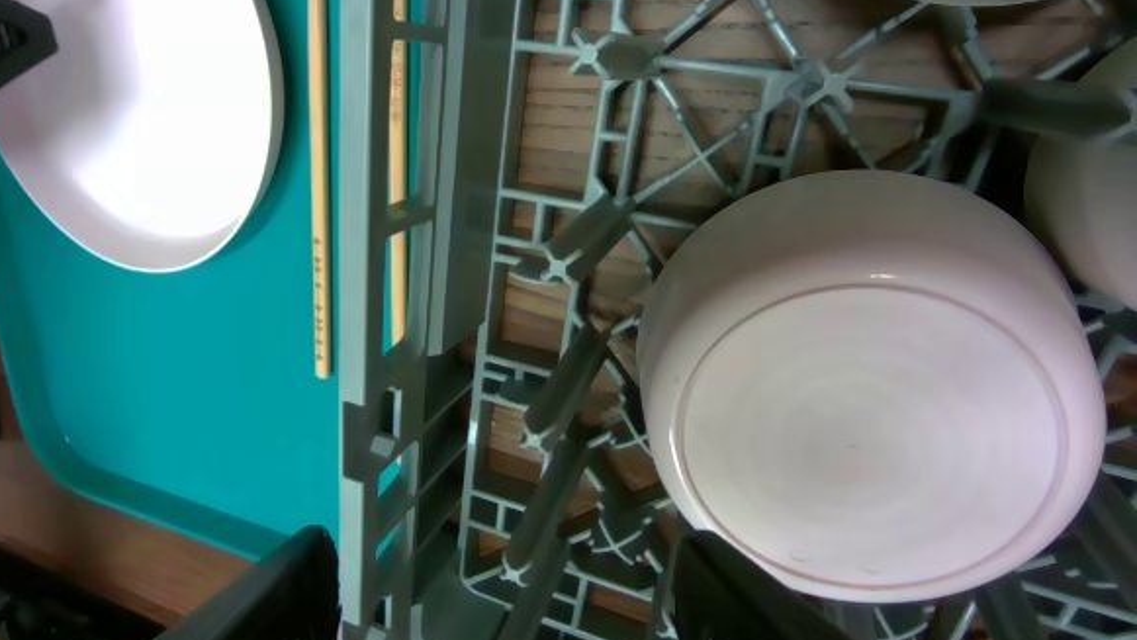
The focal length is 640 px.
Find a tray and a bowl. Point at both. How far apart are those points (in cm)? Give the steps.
Tray: pixel (179, 408), depth ≈ 37.8 cm
Bowl: pixel (873, 390), depth ≈ 14.2 cm
Offset across the image ≈ 28.0 cm
Depth offset = 37.8 − 14.2 = 23.6 cm
Straight-line distance = √(offset across the image² + depth offset²) = √(28.0² + 23.6²) = 36.6 cm
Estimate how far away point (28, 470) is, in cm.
46.2
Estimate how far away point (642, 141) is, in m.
0.225
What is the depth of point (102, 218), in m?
0.332
